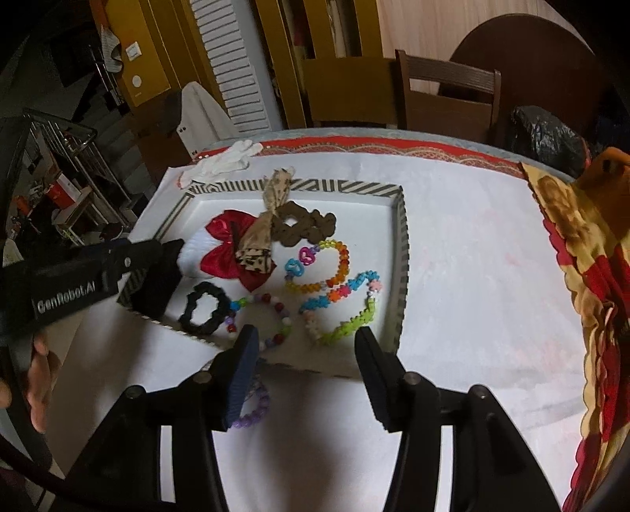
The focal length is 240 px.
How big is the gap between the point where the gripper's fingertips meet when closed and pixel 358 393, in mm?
98

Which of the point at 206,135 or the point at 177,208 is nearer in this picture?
the point at 177,208

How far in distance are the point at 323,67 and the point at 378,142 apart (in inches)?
21.15

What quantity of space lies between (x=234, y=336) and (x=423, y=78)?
2.878 feet

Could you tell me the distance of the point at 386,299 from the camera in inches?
8.90

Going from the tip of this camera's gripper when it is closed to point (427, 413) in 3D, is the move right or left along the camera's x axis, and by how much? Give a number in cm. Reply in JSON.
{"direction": "right", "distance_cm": 3.6}

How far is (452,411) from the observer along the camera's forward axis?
0.061 meters

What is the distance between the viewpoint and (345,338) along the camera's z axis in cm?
21.2

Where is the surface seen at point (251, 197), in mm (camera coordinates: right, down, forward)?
(-80, -108, 348)

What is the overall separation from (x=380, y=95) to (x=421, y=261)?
0.749 m

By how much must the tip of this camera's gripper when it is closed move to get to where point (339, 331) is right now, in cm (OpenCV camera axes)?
(3.0, 1.9, 8.4)

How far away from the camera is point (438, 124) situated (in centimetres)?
61.9

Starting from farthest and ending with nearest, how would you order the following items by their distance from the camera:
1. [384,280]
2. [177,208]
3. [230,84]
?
[230,84]
[177,208]
[384,280]

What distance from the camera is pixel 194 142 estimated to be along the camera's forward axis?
32.94 inches

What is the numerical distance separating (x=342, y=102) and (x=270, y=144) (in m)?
0.487

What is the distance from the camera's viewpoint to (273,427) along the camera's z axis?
17.6cm

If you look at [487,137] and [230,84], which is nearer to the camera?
[487,137]

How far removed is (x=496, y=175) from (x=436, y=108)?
0.460m

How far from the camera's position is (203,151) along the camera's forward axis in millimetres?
534

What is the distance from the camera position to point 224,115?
816 millimetres

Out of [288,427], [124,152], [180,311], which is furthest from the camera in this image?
[124,152]

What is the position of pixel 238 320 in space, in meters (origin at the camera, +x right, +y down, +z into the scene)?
(-0.069, 0.053, 0.241)

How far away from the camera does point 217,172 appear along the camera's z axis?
1.411 feet

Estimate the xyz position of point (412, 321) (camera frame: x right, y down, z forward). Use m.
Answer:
(0.103, 0.049, 0.211)

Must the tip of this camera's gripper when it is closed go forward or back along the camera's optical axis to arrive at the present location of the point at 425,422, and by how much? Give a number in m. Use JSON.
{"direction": "back", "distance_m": 0.076}

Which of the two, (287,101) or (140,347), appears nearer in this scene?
(140,347)

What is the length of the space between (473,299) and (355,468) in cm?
19.9
